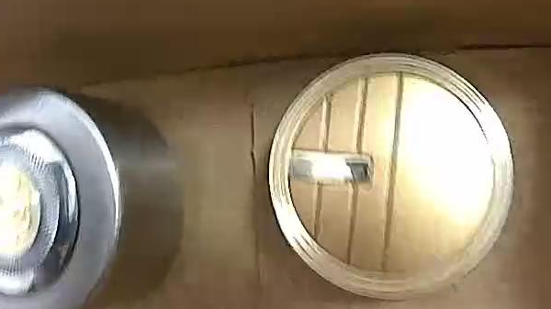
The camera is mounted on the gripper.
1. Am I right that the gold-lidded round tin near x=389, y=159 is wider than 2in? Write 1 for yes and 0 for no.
1
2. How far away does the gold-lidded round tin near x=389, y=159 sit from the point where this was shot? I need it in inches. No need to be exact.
6in
